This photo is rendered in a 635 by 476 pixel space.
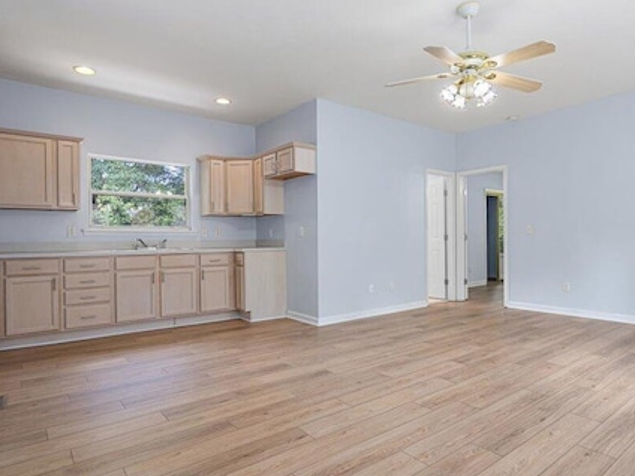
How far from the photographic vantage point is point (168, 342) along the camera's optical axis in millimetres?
4460

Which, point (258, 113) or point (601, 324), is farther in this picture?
point (258, 113)

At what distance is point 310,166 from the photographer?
196 inches

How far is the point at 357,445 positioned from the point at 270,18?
118 inches

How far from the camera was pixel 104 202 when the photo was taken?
526cm

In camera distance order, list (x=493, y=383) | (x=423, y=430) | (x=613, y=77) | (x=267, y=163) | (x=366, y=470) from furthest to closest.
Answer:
(x=267, y=163)
(x=613, y=77)
(x=493, y=383)
(x=423, y=430)
(x=366, y=470)

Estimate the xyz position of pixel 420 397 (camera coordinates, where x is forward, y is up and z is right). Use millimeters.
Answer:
(2729, -1051, 687)

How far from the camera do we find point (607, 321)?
479 centimetres

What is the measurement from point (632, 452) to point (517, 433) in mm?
527

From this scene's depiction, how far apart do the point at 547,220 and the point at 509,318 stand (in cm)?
148

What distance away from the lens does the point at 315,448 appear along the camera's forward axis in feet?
7.00

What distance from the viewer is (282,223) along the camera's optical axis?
18.9ft

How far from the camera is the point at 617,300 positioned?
15.7 ft

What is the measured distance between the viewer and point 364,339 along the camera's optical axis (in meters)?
4.30

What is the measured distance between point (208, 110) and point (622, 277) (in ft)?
18.4

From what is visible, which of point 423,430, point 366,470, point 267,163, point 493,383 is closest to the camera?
point 366,470

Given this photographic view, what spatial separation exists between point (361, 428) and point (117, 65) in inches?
156

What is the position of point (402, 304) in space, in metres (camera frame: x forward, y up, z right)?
(5.86, -0.94, 1.23)

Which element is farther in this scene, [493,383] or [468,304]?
[468,304]

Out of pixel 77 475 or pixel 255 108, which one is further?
pixel 255 108

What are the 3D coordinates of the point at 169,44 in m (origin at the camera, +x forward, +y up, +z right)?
(3.63, 1.71, -1.28)

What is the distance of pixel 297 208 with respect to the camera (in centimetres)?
540

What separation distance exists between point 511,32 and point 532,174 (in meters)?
2.90
